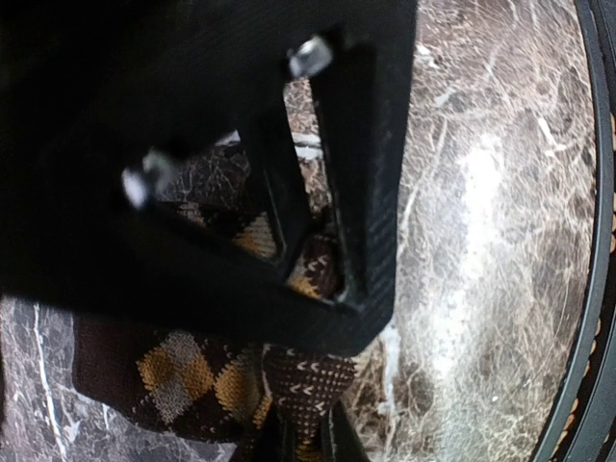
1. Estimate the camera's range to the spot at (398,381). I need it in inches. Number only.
3.9
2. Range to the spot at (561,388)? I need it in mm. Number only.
87
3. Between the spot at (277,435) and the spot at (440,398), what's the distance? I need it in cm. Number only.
6.1
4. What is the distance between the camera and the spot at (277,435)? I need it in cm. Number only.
6.8
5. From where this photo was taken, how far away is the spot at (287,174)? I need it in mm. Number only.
89
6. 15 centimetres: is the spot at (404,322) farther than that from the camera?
nope
